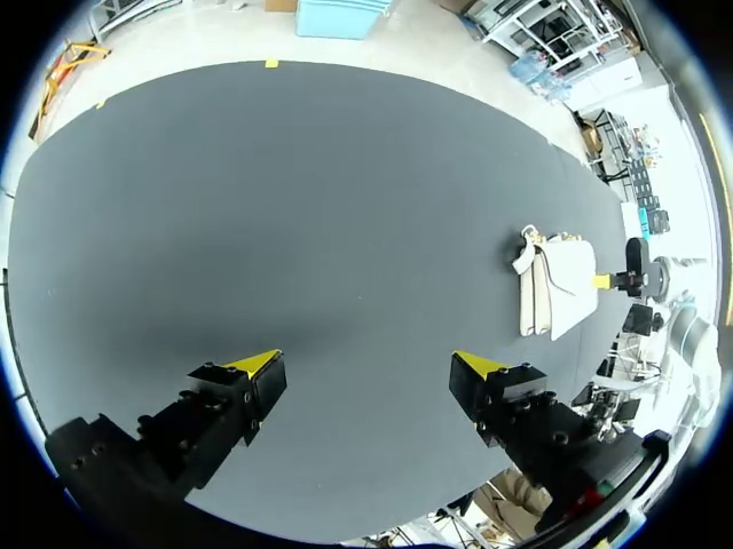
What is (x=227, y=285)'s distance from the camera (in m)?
0.19

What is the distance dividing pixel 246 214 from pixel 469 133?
12.39 inches

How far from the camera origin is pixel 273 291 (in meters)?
0.20

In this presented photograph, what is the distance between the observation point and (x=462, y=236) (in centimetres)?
27.1

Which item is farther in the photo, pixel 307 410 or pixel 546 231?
pixel 546 231

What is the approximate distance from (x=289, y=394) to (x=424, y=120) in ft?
1.15

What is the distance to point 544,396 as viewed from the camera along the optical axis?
61 millimetres

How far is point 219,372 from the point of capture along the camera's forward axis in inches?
2.81

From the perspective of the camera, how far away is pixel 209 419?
5.0cm

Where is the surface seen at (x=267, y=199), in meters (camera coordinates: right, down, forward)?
(-0.090, -0.066, 0.201)

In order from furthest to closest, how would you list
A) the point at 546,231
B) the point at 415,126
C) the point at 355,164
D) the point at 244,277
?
the point at 546,231
the point at 415,126
the point at 355,164
the point at 244,277

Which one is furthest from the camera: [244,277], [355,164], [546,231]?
[546,231]

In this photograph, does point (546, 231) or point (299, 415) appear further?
point (546, 231)

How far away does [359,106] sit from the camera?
0.769 ft

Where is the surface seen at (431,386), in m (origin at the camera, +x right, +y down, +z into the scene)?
(0.074, 0.130, 0.249)

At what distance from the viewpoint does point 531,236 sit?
0.29 meters

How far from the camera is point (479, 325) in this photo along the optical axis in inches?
10.81

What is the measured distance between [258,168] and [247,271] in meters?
0.10

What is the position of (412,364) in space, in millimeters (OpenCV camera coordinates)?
(50, 98, 242)

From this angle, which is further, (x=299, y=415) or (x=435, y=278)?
(x=435, y=278)

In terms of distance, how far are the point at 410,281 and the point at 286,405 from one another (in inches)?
6.87

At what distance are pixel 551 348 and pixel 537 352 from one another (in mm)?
58

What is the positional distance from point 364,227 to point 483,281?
16.7 centimetres
